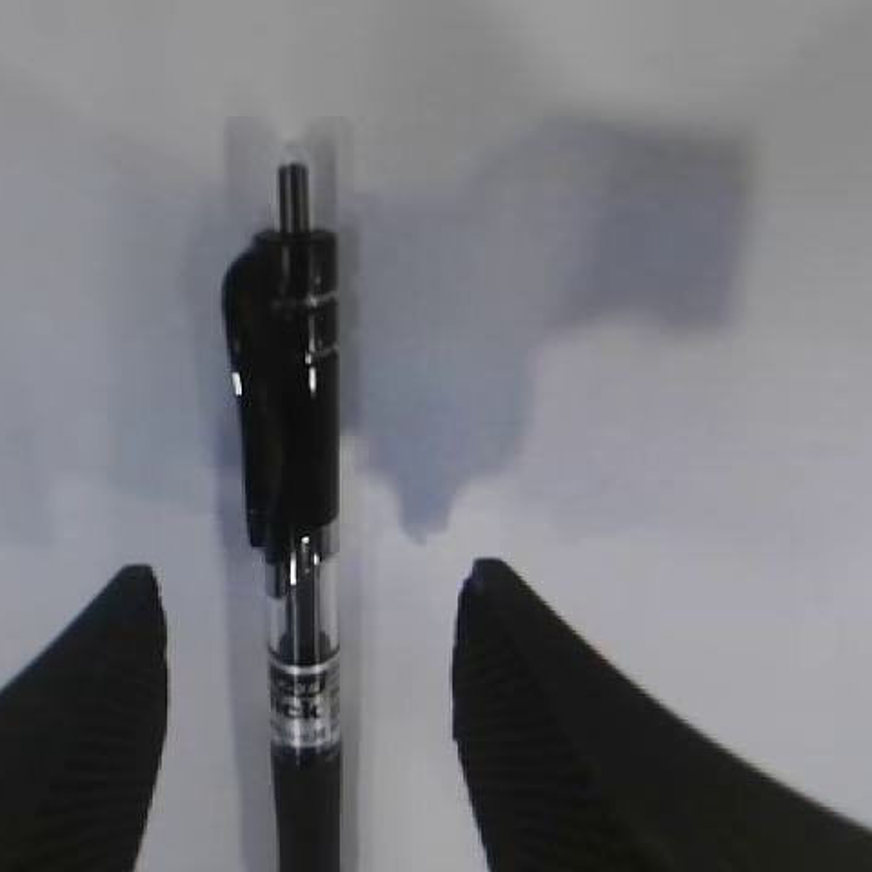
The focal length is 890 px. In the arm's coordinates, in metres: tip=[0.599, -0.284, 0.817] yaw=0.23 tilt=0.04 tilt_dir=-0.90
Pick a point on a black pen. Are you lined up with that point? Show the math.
Black pen: pixel (280, 304)
Going straight down, the gripper lands at: (302, 536)
Gap right in the image ≈ -0.003 m
Gap up in the image ≈ 0.035 m
Image right, in the arm's axes = (cos(yaw), sin(yaw)) = (cos(0.23), sin(0.23)) = (0.974, 0.228)
Image up, in the arm's axes = (-sin(yaw), cos(yaw)) = (-0.228, 0.974)
Move = gap right * image right + gap up * image up = -0.003 * (0.974, 0.228) + 0.035 * (-0.228, 0.974) = (-0.011, 0.033) m
Target = tip + move = (0.599, -0.284) + (-0.011, 0.033) = (0.588, -0.251) m
Distance to move = sqrt((-0.011)^2 + 0.033^2) = 0.035 m
Lined up (within 0.02 m)? 0.035 >= 0.02, so no
